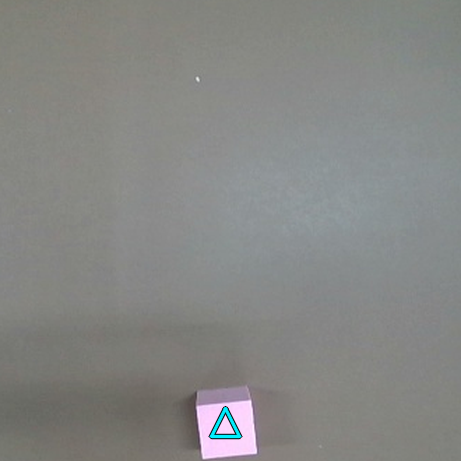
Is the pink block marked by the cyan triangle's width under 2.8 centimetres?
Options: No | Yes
No
